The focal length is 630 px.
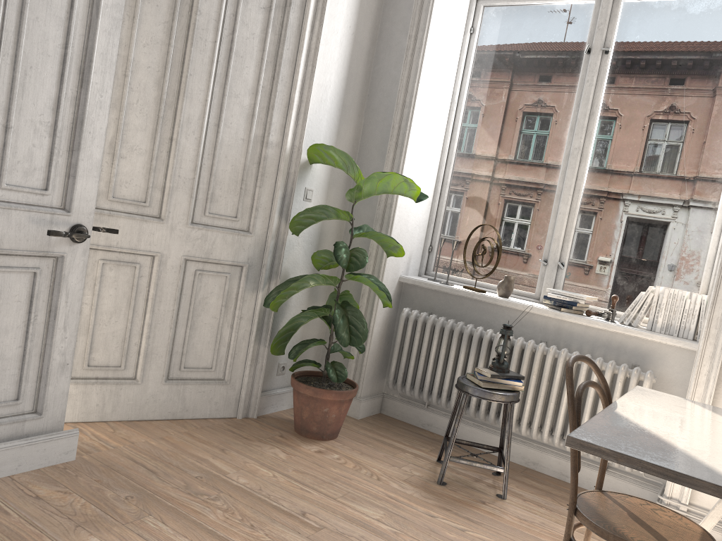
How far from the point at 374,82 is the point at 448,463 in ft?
7.82

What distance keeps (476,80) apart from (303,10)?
1.34m

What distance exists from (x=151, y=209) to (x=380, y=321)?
159 centimetres

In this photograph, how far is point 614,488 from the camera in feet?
11.2

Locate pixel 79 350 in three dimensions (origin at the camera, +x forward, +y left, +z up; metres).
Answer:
(3.10, 1.40, -0.37)

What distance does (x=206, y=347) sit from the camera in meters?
3.47

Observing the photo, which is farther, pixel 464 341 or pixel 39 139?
pixel 464 341

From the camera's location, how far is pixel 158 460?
9.43 ft

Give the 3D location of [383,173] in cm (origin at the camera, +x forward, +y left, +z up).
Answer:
(336, -12, 55)

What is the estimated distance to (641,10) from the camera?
11.9ft

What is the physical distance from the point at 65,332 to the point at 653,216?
311 cm

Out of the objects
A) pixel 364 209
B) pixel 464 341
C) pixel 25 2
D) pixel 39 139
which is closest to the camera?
pixel 25 2

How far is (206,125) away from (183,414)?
156 cm

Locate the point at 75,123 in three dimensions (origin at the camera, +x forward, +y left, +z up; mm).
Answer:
(2503, 1142, 610)

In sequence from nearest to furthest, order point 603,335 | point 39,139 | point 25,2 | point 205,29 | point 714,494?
point 714,494, point 25,2, point 39,139, point 205,29, point 603,335

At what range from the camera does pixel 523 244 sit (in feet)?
13.1

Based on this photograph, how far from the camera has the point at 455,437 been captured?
3173 mm

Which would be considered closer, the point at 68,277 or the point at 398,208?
the point at 68,277

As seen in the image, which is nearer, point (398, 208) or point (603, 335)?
point (603, 335)

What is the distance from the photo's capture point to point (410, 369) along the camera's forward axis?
12.9 feet

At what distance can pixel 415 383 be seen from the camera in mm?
3901

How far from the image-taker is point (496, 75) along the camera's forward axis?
13.5ft

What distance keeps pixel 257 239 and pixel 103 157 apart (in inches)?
35.3
